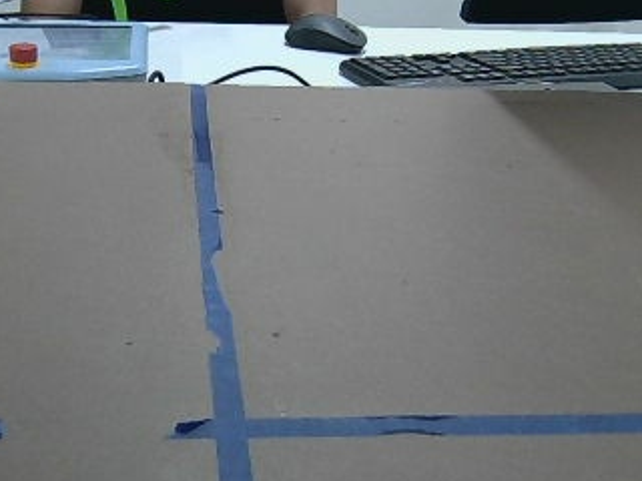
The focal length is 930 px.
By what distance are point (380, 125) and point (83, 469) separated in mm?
375

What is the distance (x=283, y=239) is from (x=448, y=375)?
12.3 centimetres

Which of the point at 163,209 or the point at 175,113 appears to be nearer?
the point at 163,209

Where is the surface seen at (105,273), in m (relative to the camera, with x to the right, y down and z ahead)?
(-0.090, 0.014, 0.383)

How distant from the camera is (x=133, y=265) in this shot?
15.47 inches

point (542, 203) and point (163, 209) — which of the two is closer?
point (163, 209)

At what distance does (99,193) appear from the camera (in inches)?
18.16

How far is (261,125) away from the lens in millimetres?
582

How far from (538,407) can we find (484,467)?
4.3 centimetres

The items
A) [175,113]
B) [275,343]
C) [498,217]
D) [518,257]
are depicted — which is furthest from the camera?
[175,113]

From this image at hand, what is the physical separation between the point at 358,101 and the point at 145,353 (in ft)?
1.154

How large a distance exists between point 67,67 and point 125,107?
38.5 cm

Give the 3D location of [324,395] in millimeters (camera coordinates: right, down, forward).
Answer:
(1, 53, 316)

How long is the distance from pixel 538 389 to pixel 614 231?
0.160 metres

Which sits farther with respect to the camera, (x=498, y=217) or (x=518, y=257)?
(x=498, y=217)

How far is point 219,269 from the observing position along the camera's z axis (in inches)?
15.59

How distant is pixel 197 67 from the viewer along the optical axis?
1098mm

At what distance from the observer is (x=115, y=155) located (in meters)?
0.514

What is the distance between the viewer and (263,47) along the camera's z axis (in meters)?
1.210

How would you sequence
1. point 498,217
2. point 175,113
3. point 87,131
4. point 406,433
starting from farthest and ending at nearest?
point 175,113 → point 87,131 → point 498,217 → point 406,433

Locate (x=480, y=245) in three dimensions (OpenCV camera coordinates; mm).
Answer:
(74, 2, 440)

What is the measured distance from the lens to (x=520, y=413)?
1.041ft

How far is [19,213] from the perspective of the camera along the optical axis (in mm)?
431
